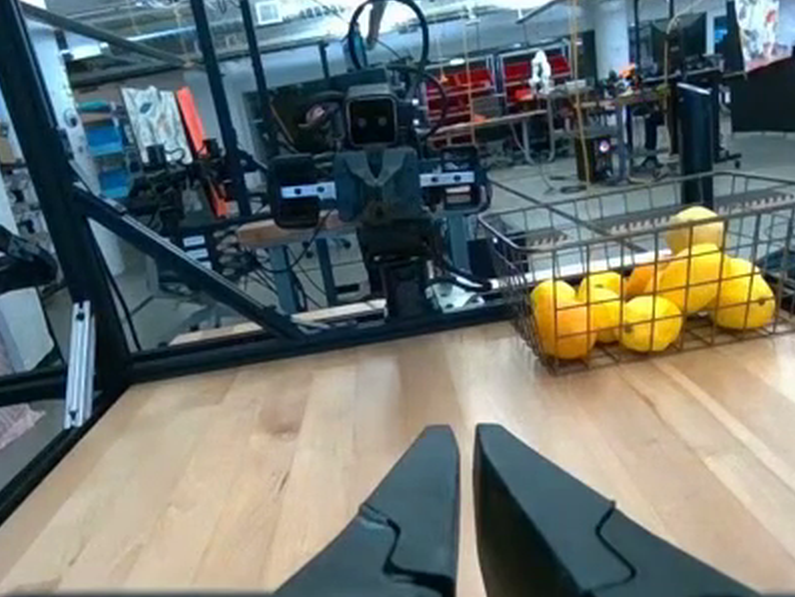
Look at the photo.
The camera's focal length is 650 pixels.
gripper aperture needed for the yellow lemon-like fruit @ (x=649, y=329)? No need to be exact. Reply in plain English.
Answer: The yellow lemon-like fruit @ (x=649, y=329) measures 52 millimetres across.
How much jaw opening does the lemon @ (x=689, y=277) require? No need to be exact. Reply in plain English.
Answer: The physical width of the lemon @ (x=689, y=277) comes out to 52 millimetres.
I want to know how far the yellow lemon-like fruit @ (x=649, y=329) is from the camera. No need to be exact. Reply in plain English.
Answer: From the lens, the yellow lemon-like fruit @ (x=649, y=329) is about 576 millimetres away.
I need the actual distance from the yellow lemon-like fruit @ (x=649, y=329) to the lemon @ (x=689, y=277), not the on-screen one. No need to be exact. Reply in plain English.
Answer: The estimated distance from the lemon @ (x=689, y=277) to the yellow lemon-like fruit @ (x=649, y=329) is 71 millimetres.
